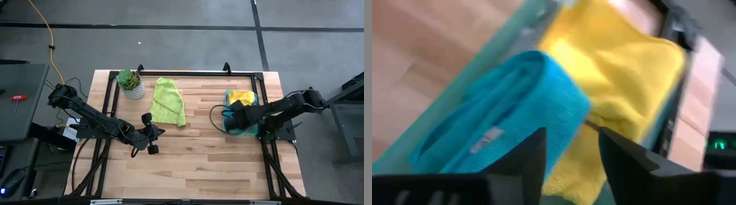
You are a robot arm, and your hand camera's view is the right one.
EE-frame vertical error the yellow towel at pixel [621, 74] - Up 1.4 cm
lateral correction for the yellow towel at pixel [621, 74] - Right
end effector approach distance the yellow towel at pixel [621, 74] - 10.9 cm
